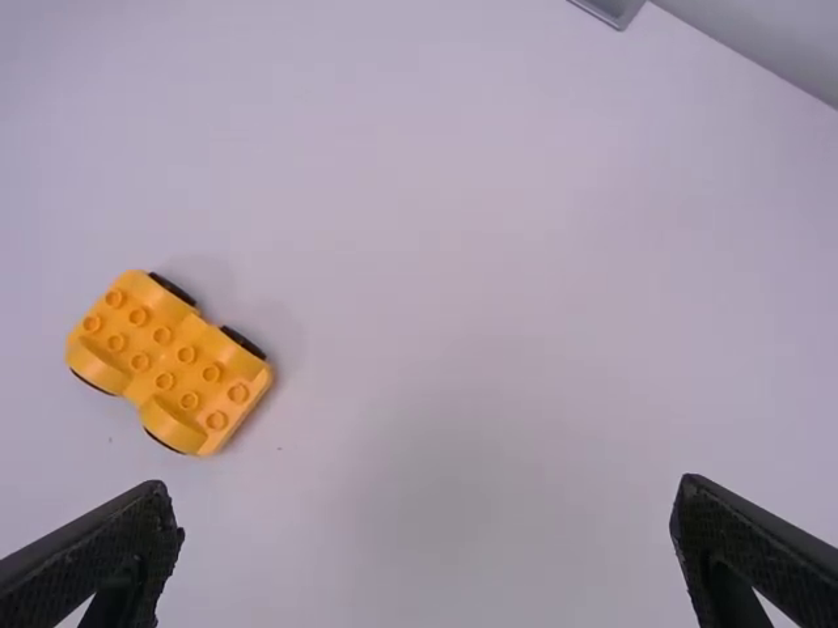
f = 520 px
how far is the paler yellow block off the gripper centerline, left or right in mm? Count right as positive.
-137

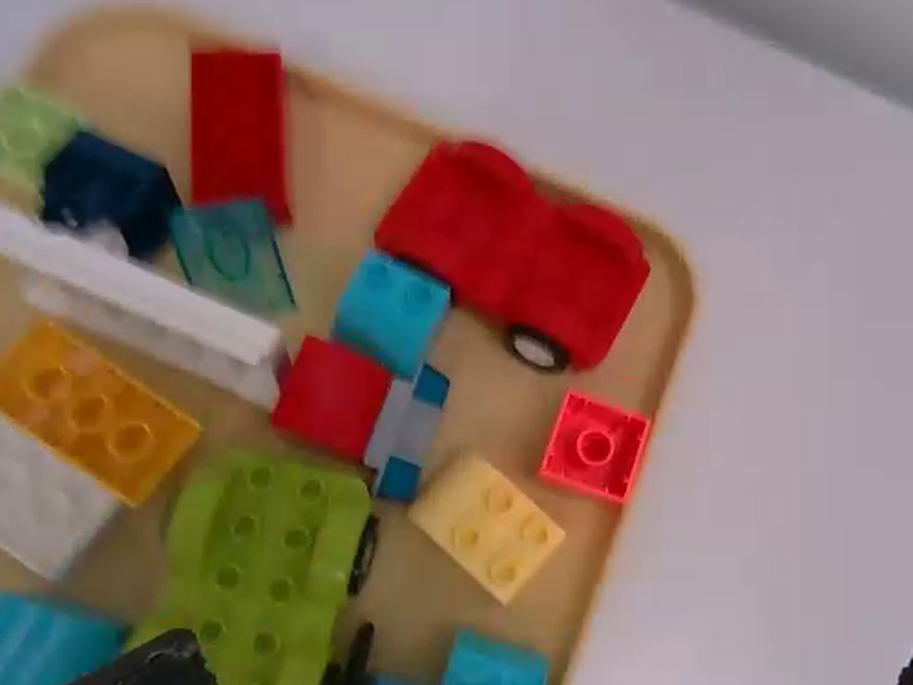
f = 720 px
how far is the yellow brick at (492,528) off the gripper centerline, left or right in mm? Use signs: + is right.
-20

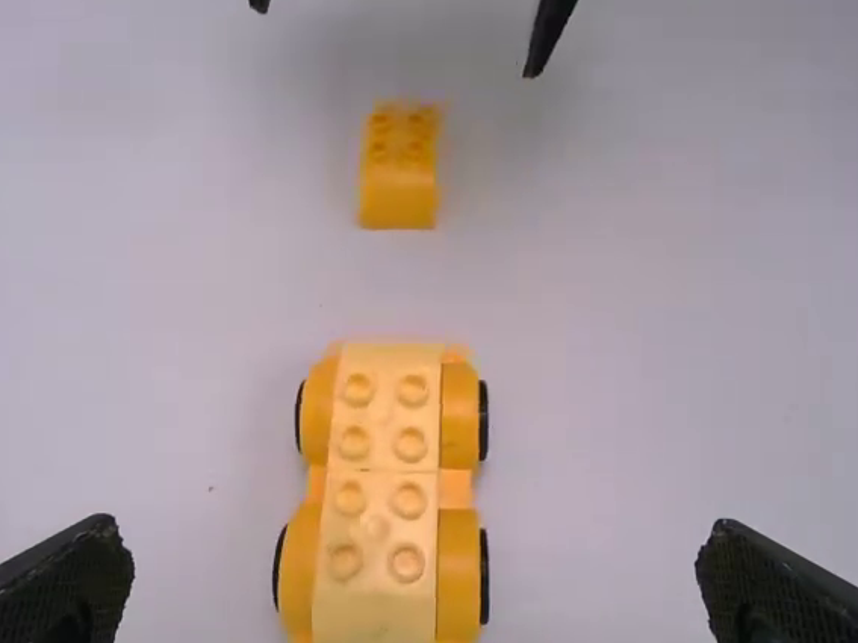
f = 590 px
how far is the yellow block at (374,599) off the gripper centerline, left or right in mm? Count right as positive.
-9

